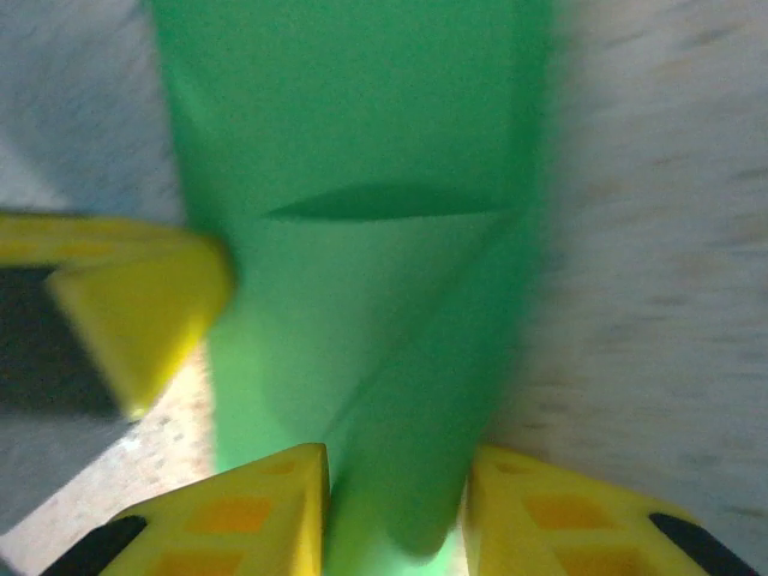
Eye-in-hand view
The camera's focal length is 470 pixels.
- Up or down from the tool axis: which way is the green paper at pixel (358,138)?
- up
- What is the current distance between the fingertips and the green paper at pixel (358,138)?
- about 66 mm
